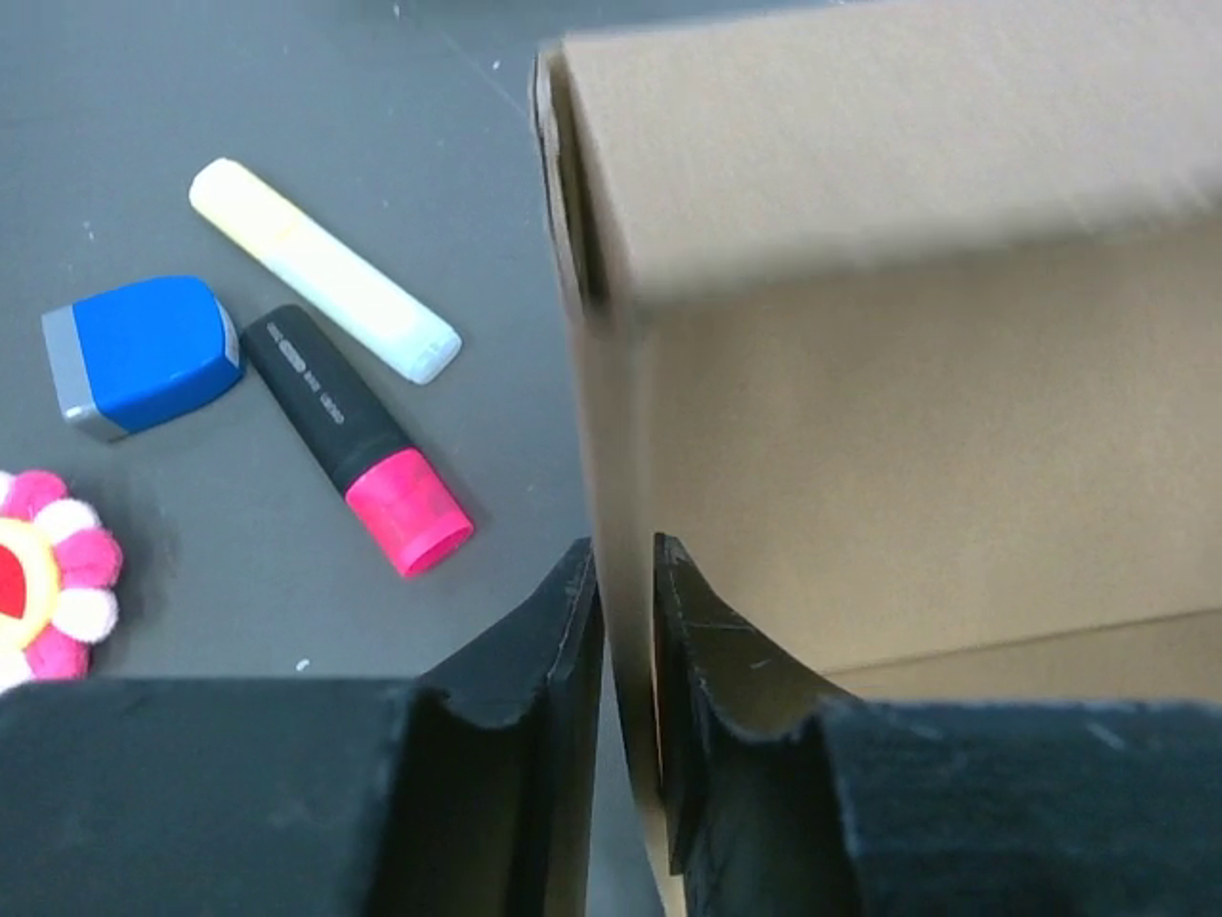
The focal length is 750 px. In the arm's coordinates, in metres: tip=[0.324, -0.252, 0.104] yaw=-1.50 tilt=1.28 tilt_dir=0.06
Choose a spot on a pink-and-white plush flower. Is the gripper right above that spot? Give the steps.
Pink-and-white plush flower: at (62, 562)
Where the gripper would land: (617, 633)
Error right in the image ≈ -0.161 m
Error up in the image ≈ 0.015 m
Image right, in the arm's axes = (cos(yaw), sin(yaw)) = (cos(-1.50), sin(-1.50)) = (0.071, -0.997)
Image up, in the arm's axes = (-sin(yaw), cos(yaw)) = (0.997, 0.071)
Move = error right * image right + error up * image up = -0.161 * (0.071, -0.997) + 0.015 * (0.997, 0.071) = (0.004, 0.162) m
New position = tip + move = (0.324, -0.252) + (0.004, 0.162) = (0.328, -0.090) m
Distance to move = sqrt(0.004^2 + 0.162^2) = 0.162 m
Lined up (within 0.02 m)? 0.162 >= 0.02, so no
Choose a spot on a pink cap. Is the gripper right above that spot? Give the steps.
Pink cap: at (417, 524)
Where the gripper would land: (617, 633)
Error right in the image ≈ -0.061 m
Error up in the image ≈ 0.029 m
Image right, in the arm's axes = (cos(yaw), sin(yaw)) = (cos(-1.50), sin(-1.50)) = (0.071, -0.997)
Image up, in the arm's axes = (-sin(yaw), cos(yaw)) = (0.997, 0.071)
Move = error right * image right + error up * image up = -0.061 * (0.071, -0.997) + 0.029 * (0.997, 0.071) = (0.025, 0.063) m
New position = tip + move = (0.324, -0.252) + (0.025, 0.063) = (0.349, -0.189) m
Distance to move = sqrt(0.025^2 + 0.063^2) = 0.068 m
Lined up (within 0.02 m)? 0.068 >= 0.02, so no
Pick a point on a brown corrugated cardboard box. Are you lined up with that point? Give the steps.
Brown corrugated cardboard box: at (860, 373)
Where the gripper would land: (617, 633)
Error right in the image ≈ 0.051 m
Error up in the image ≈ 0.041 m
Image right, in the arm's axes = (cos(yaw), sin(yaw)) = (cos(-1.50), sin(-1.50)) = (0.071, -0.997)
Image up, in the arm's axes = (-sin(yaw), cos(yaw)) = (0.997, 0.071)
Move = error right * image right + error up * image up = 0.051 * (0.071, -0.997) + 0.041 * (0.997, 0.071) = (0.044, -0.048) m
New position = tip + move = (0.324, -0.252) + (0.044, -0.048) = (0.368, -0.300) m
Distance to move = sqrt(0.044^2 + (-0.048)^2) = 0.065 m
Lined up (within 0.02 m)? 0.065 >= 0.02, so no
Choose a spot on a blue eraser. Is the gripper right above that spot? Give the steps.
Blue eraser: at (142, 354)
Where the gripper would land: (617, 633)
Error right in the image ≈ -0.154 m
Error up in the image ≈ 0.082 m
Image right, in the arm's axes = (cos(yaw), sin(yaw)) = (cos(-1.50), sin(-1.50)) = (0.071, -0.997)
Image up, in the arm's axes = (-sin(yaw), cos(yaw)) = (0.997, 0.071)
Move = error right * image right + error up * image up = -0.154 * (0.071, -0.997) + 0.082 * (0.997, 0.071) = (0.071, 0.159) m
New position = tip + move = (0.324, -0.252) + (0.071, 0.159) = (0.395, -0.093) m
Distance to move = sqrt(0.071^2 + 0.159^2) = 0.174 m
Lined up (within 0.02 m)? 0.174 >= 0.02, so no
